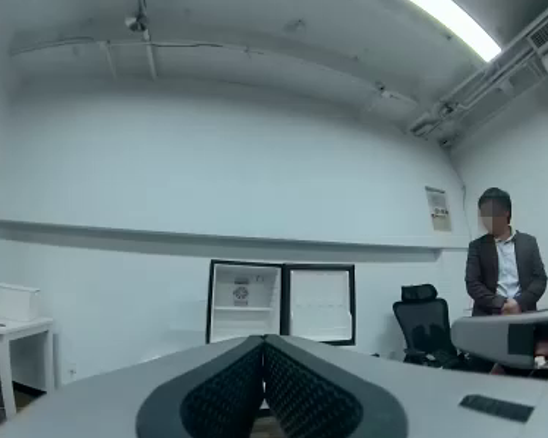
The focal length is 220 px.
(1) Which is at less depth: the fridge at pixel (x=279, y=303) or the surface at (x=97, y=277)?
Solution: fridge at pixel (x=279, y=303)
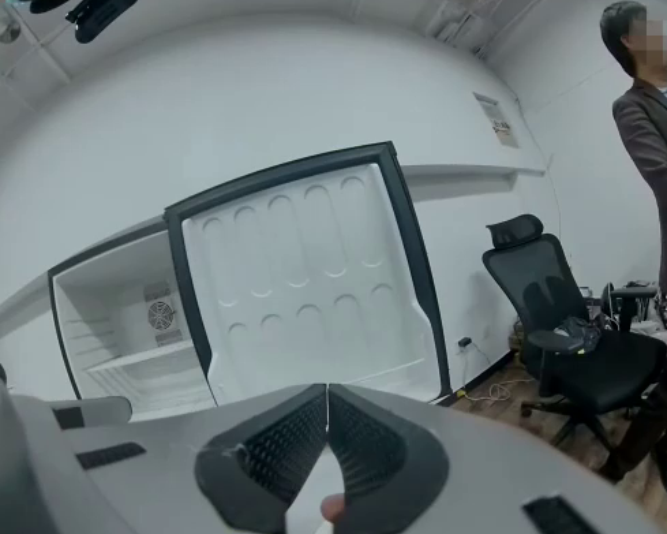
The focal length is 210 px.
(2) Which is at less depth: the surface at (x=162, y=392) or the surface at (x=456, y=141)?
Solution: surface at (x=162, y=392)
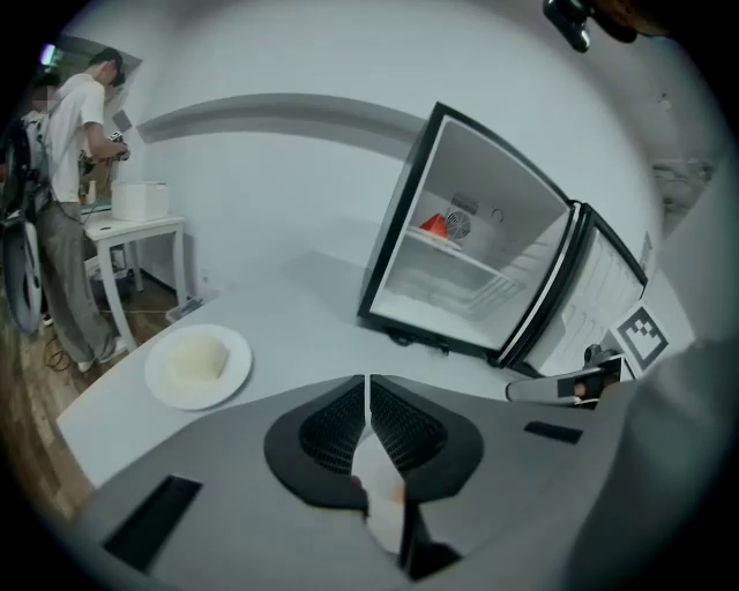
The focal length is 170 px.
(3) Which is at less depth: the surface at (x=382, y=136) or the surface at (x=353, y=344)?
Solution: surface at (x=353, y=344)
